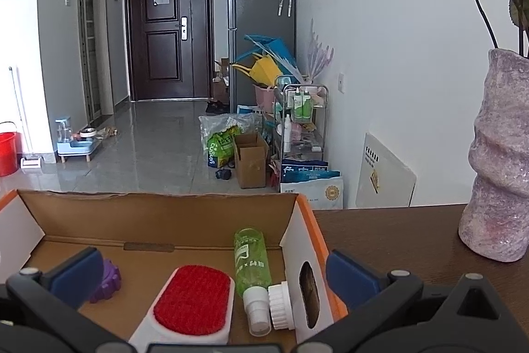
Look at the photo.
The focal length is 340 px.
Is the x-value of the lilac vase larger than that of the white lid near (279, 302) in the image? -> Yes.
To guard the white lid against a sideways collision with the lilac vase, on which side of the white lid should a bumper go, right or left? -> Right.
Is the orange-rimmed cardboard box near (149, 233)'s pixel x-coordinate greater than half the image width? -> No.
